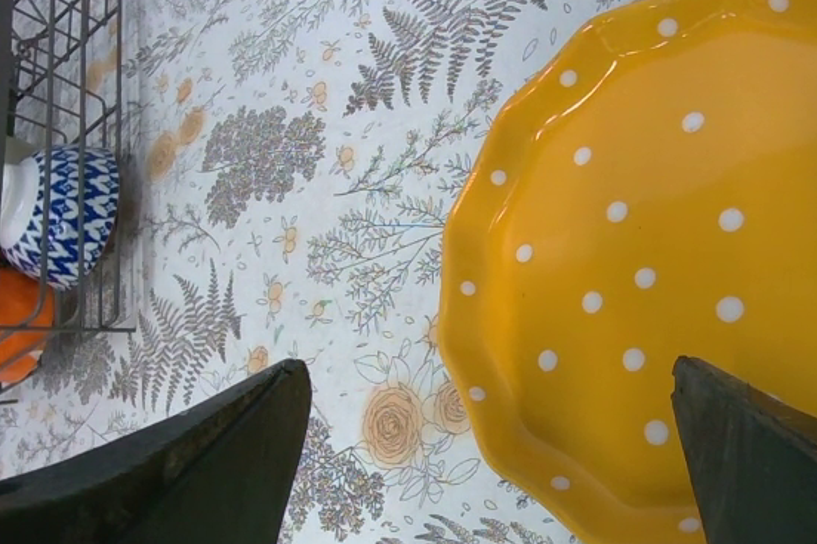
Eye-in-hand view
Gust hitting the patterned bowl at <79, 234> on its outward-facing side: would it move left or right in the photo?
Right.
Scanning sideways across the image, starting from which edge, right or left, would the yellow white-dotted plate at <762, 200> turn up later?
Left.
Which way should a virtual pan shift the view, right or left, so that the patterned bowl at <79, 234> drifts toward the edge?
Right.
